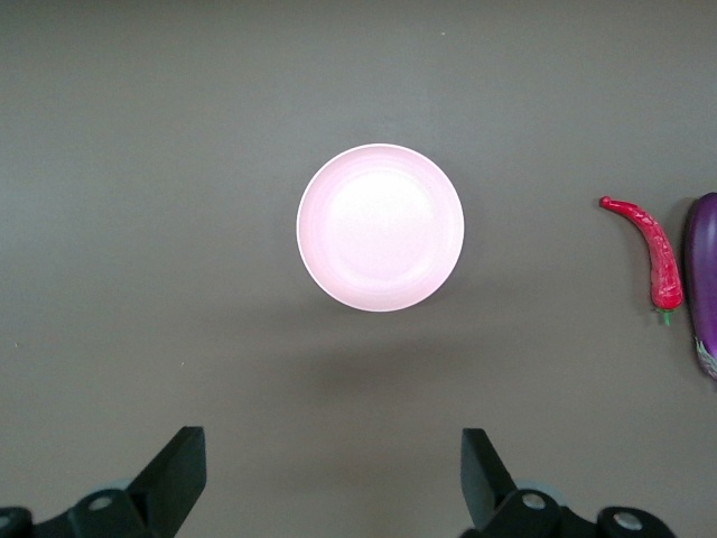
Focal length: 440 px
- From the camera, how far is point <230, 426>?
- I'd estimate 0.574 m.
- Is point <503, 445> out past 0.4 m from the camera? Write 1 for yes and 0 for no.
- 1
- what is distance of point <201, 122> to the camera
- Roughly 0.523 m.
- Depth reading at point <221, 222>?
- The camera is 0.539 m from point <221, 222>.
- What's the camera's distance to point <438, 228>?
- It's 0.519 m away.
